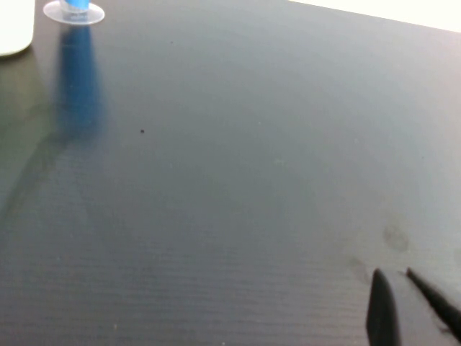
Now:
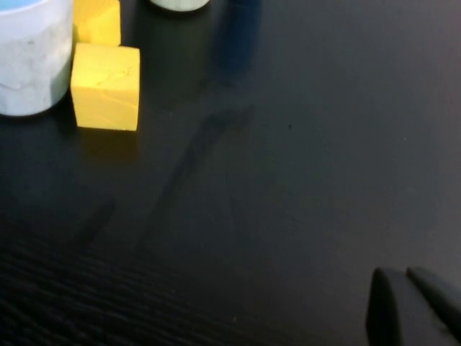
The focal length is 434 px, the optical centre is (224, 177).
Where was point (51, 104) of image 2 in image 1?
out of view
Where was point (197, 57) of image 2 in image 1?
[24, 89]
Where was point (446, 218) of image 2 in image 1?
[321, 177]
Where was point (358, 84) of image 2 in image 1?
[204, 89]
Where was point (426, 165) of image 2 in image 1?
[288, 139]
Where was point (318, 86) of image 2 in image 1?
[164, 95]
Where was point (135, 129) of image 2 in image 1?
out of view
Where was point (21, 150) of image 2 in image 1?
out of view
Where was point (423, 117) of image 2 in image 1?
[273, 104]
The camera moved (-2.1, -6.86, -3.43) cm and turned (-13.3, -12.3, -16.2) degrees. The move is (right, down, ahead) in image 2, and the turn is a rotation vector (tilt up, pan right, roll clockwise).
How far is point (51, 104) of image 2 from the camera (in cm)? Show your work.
Same point in image 1: out of view, so can't triangulate
Depth by eye ≈ 28.0 cm
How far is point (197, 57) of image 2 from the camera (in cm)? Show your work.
Same point in image 1: (24, 89)
Lens distortion: small
With the camera's turn undone = (24, 89) rotated by (13.3, 12.3, 16.2) degrees = (162, -54)
Shift in y = -54 - 57 = -111 px
Pixels from centre = -54 - 177 = -231 px
Depth = (focal length · move down - pixels from centre · move ahead) / shift = (434 · (-6.86) - (-231) · (-3.43)) / (-111) = (-2977.24 - 792.33) / (-111) = -3769.57 / (-111) = 34.0 cm
